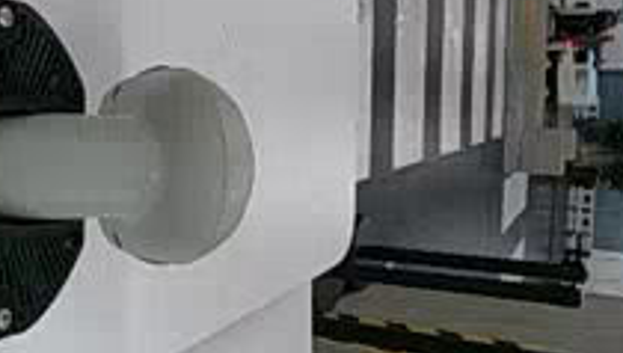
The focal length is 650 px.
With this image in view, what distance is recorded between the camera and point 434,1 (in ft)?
12.03

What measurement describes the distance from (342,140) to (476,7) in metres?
4.54

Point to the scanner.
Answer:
(173, 167)

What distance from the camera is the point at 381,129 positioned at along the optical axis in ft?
9.78

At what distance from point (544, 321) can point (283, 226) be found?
7.405 feet

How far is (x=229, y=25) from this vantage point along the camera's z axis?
381 mm

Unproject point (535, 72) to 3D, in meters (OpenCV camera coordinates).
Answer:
(2.411, -1.127, 7.043)

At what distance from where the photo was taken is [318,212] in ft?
1.70

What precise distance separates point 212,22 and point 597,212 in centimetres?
1510.3

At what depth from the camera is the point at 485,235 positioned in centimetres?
564.3

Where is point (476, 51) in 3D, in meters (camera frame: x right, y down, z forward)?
(1.208, -0.923, 4.794)

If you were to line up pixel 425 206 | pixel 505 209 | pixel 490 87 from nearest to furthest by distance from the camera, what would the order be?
pixel 425 206 → pixel 490 87 → pixel 505 209

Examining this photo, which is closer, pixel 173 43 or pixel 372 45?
pixel 173 43

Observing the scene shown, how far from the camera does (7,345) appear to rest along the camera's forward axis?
252mm

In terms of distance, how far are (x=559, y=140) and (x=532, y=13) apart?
140.7 centimetres

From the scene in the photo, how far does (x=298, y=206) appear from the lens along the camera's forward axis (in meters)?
0.48

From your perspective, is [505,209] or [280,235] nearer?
[280,235]

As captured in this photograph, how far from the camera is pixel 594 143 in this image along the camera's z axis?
14.10 metres
